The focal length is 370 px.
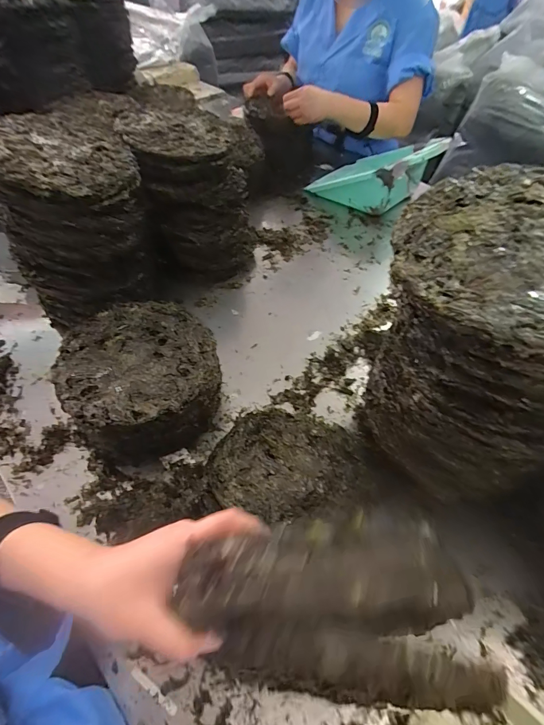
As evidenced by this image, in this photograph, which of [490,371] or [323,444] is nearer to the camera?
[490,371]

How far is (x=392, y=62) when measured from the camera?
949 mm

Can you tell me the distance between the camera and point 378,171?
0.842 metres

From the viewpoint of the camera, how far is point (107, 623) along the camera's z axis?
0.231 m

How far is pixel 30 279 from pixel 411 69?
1039 millimetres

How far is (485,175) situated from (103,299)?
569 mm

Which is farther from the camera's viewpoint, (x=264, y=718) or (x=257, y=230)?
(x=257, y=230)

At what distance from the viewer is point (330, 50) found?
3.274 ft

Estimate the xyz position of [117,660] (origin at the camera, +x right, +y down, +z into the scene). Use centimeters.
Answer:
(-16.0, 31.0, 38.0)

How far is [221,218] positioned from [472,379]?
55.9 cm

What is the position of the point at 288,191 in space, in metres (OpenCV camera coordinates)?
(0.045, -0.473, 1.010)

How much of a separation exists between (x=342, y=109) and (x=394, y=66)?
0.174 meters

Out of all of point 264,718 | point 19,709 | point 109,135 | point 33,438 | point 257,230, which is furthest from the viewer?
point 257,230

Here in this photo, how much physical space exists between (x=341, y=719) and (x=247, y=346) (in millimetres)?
495

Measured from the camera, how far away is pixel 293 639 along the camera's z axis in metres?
0.194

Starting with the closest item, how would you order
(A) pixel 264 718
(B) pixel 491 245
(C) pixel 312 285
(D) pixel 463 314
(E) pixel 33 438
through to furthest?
(D) pixel 463 314 < (B) pixel 491 245 < (A) pixel 264 718 < (E) pixel 33 438 < (C) pixel 312 285

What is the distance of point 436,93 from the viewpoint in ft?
4.580

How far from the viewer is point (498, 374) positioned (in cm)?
26.1

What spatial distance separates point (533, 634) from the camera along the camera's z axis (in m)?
0.408

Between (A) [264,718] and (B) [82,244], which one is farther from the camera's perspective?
(B) [82,244]

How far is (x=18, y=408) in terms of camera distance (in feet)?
1.845

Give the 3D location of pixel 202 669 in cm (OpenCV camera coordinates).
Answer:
(-7.2, 32.1, 38.2)

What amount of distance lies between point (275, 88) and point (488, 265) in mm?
1094
